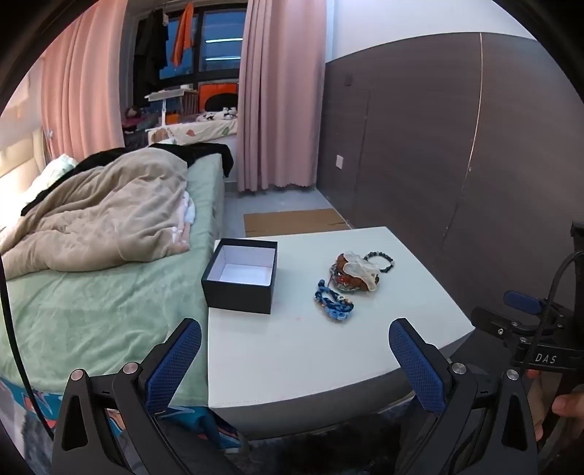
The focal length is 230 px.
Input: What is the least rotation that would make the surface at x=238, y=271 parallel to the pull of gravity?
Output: Approx. 87°.
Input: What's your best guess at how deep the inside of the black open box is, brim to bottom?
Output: Approx. 58 mm.
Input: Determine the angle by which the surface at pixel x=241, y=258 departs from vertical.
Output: Approx. 2°.
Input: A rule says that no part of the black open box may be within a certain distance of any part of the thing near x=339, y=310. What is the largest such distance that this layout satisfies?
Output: Approx. 72 mm.
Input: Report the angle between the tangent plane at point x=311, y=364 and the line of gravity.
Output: Approx. 90°.
